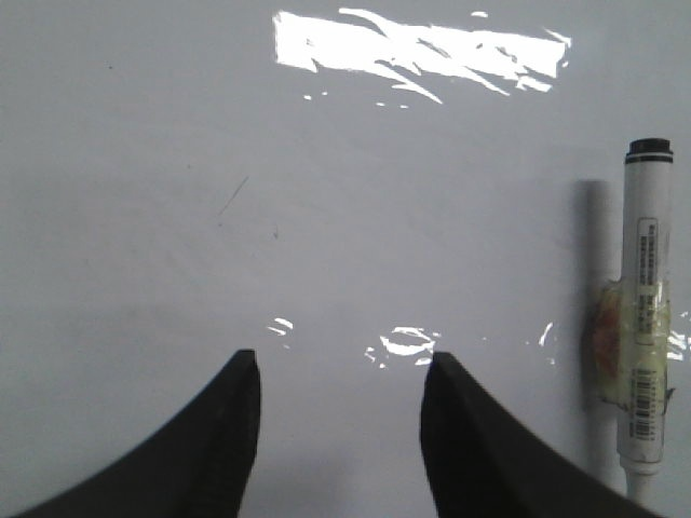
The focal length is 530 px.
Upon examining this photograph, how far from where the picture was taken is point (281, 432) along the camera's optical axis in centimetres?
19.5

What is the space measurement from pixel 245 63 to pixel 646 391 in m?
0.187

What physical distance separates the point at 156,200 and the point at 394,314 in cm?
9.7

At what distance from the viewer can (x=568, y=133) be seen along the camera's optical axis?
222mm

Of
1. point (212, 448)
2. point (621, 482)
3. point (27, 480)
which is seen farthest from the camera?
point (621, 482)

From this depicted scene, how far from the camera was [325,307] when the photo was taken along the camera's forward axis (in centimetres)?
20.0

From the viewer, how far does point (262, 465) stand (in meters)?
0.194

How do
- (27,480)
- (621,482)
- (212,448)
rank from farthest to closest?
(621,482), (27,480), (212,448)

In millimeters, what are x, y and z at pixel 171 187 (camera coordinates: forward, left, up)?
(192, 63, 18)

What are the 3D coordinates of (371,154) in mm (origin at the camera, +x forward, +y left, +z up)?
(206, -10, 32)

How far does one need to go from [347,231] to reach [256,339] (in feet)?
0.171

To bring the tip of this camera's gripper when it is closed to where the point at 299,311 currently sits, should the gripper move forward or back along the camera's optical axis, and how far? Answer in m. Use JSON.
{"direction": "forward", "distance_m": 0.082}

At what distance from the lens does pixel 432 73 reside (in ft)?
0.696

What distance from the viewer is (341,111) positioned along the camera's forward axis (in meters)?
0.205

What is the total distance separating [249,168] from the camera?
19.7 cm

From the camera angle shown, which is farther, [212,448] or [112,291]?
[112,291]

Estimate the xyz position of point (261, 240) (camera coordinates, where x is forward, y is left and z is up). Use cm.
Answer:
(19.7, 3.1, -0.1)

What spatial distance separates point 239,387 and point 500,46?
0.182 meters

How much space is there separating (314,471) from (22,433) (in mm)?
101

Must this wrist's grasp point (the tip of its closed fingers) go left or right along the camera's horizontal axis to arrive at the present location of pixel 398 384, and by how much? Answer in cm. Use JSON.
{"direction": "right", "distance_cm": 2.1}

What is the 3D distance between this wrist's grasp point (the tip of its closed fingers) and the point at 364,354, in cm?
8.6

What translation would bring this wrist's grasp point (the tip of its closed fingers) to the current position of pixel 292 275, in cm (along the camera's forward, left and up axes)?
(8.2, 2.0, 1.9)

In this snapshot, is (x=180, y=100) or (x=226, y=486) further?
(x=180, y=100)

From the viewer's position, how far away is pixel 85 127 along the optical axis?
0.616ft

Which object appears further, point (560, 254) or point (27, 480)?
point (560, 254)

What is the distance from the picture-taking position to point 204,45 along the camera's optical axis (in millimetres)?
196

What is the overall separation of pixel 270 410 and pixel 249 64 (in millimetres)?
128
